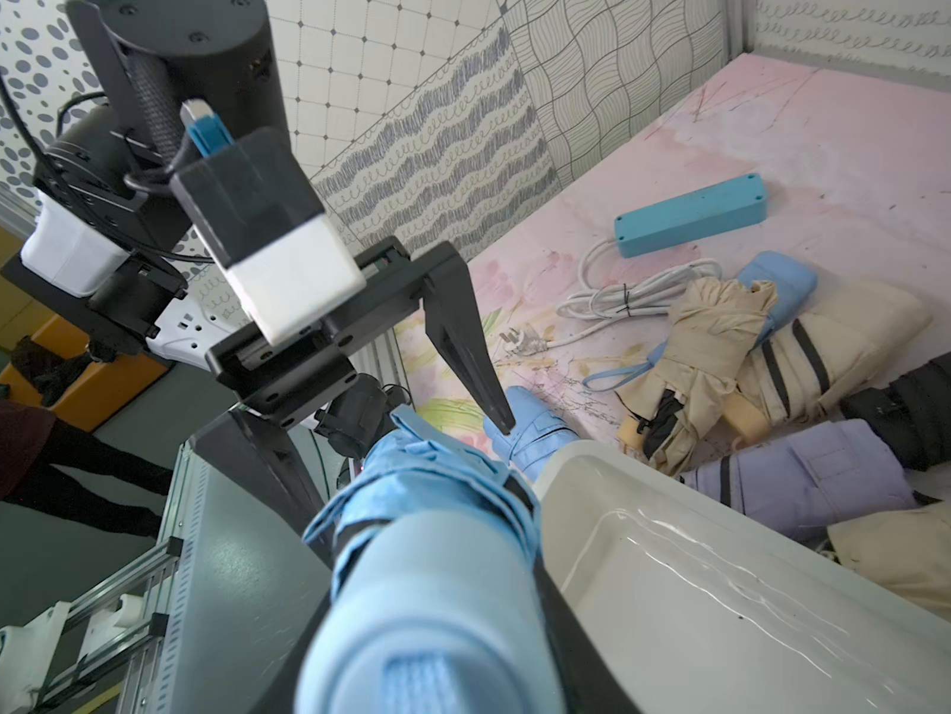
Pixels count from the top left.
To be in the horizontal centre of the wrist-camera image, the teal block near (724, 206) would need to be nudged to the left.
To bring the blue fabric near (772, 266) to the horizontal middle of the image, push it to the left.
